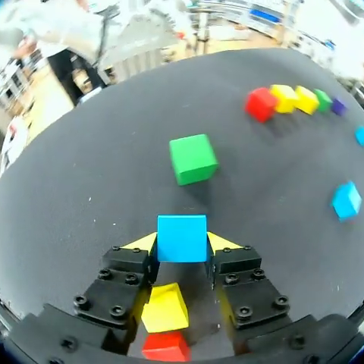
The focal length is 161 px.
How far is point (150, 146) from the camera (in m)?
0.162
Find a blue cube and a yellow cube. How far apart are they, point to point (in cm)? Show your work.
Blue cube: at (182, 234), depth ≈ 9.3 cm
Yellow cube: at (164, 308), depth ≈ 8.0 cm
Difference across the image ≈ 5.5 cm
Depth difference = 9.3 − 8.0 = 1.3 cm
Total distance = √(difference across the image² + depth difference²) = √(5.5² + 1.3²) = 5.7 cm
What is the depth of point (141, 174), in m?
0.150
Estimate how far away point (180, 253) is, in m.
0.088
